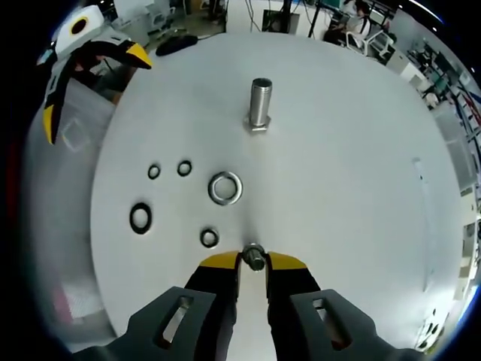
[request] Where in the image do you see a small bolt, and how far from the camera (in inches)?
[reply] (255,256), 4 inches
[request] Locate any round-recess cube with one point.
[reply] Round-recess cube not visible
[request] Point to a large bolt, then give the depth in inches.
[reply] (261,104), 6 inches
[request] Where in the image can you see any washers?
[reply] (224,187)
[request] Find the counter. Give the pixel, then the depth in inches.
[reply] (337,150), 7 inches
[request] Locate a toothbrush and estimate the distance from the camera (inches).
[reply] No toothbrush visible
